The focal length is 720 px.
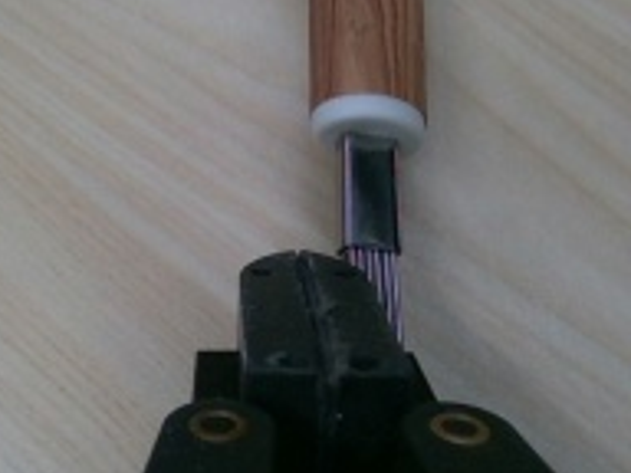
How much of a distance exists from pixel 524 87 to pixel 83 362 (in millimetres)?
101

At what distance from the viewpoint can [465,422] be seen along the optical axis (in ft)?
0.243

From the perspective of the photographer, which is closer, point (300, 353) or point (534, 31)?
point (300, 353)

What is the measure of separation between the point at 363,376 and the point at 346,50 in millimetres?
70

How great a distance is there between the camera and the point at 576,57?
0.151 meters

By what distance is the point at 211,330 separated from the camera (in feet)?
0.428

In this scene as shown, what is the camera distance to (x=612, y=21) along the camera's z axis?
0.154 metres

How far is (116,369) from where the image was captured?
127mm

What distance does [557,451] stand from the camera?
126 millimetres

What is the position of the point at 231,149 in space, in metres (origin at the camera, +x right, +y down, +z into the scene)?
(-0.017, -0.017, 0.142)

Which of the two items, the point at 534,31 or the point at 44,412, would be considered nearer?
the point at 44,412

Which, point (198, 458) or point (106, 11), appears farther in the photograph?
point (106, 11)

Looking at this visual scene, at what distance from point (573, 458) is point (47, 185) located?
10.8 centimetres

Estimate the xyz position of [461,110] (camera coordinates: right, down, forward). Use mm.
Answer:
(28, -25, 146)

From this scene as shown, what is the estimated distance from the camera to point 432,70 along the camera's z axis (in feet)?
0.488

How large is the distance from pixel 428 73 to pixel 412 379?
3.43 inches

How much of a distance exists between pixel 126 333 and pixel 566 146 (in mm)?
91

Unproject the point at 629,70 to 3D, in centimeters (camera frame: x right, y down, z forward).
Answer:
(6.1, -3.3, 15.0)

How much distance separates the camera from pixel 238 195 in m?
0.139

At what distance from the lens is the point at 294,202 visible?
0.139 m

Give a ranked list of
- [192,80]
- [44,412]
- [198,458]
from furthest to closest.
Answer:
[192,80]
[44,412]
[198,458]

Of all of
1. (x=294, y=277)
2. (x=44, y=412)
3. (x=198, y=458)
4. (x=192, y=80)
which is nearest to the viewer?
(x=198, y=458)
